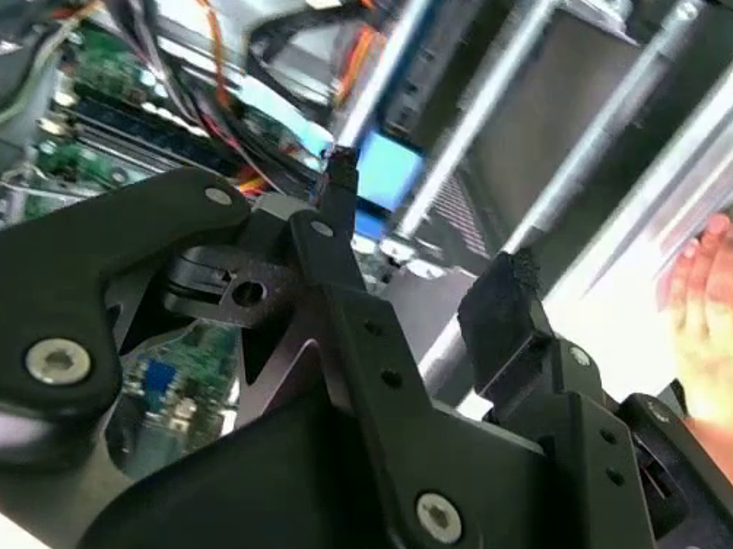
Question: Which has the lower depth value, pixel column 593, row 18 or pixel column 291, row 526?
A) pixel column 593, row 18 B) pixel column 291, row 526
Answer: B

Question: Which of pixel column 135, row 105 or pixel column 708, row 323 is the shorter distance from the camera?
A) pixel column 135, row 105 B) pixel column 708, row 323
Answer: A

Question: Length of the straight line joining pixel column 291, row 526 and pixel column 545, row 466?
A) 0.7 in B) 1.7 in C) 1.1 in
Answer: B

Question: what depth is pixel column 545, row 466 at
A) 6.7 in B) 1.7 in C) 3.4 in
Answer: C

